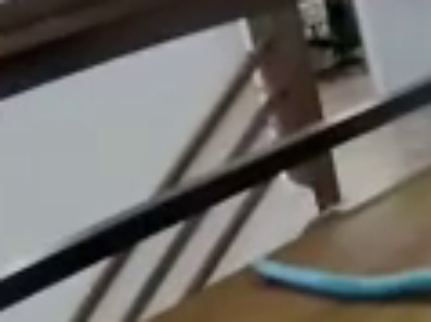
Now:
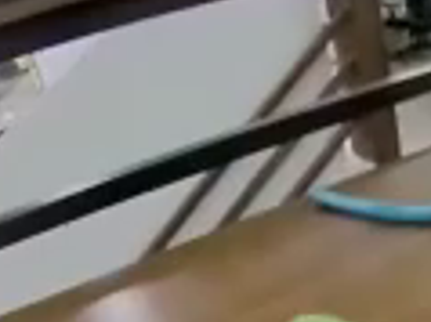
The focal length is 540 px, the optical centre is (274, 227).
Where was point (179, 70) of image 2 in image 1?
[102, 110]
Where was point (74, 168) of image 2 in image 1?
[0, 221]
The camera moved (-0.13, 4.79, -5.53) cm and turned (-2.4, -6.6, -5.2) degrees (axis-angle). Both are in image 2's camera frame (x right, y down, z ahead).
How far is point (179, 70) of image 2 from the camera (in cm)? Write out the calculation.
Same point in image 1: (102, 110)
Lens distortion: too large to triangulate
Estimated depth ≈ 203.6 cm
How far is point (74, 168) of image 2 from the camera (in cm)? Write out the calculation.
Same point in image 1: (0, 221)
Lens distortion: too large to triangulate
Estimated depth ≈ 195.8 cm
